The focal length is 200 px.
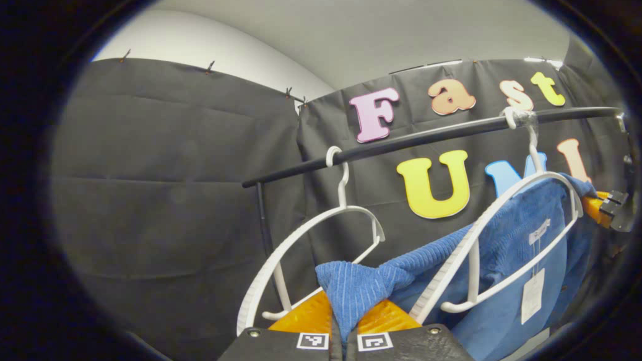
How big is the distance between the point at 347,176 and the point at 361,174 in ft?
2.327

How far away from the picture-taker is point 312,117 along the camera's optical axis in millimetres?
1283

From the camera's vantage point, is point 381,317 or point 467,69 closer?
point 381,317

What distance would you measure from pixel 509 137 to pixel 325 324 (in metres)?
1.044

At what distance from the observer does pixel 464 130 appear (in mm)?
181

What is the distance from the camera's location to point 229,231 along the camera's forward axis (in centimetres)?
76.3

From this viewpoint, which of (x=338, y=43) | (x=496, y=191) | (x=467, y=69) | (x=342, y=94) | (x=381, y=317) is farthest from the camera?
(x=338, y=43)

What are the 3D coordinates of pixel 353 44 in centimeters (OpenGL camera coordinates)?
(32.5, 187.3, -183.2)

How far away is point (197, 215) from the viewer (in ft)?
2.231

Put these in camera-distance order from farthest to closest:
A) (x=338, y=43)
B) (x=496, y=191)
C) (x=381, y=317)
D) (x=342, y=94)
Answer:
(x=338, y=43), (x=342, y=94), (x=496, y=191), (x=381, y=317)

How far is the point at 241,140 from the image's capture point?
0.959m

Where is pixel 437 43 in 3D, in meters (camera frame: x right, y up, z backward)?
(1.301, 1.876, -1.482)

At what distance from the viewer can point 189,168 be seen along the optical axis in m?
0.713

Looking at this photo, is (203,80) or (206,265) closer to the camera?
(206,265)

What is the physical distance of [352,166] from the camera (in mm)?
1023

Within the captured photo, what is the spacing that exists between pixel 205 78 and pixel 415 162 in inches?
50.58

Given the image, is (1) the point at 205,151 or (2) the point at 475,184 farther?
(1) the point at 205,151

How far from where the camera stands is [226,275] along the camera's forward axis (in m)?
0.676

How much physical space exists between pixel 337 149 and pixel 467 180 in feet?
2.411

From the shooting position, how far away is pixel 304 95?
154.2cm

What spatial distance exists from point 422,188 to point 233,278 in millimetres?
946

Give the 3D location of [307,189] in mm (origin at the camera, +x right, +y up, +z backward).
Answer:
(-74, -59, -1113)

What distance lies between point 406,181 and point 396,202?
121 millimetres
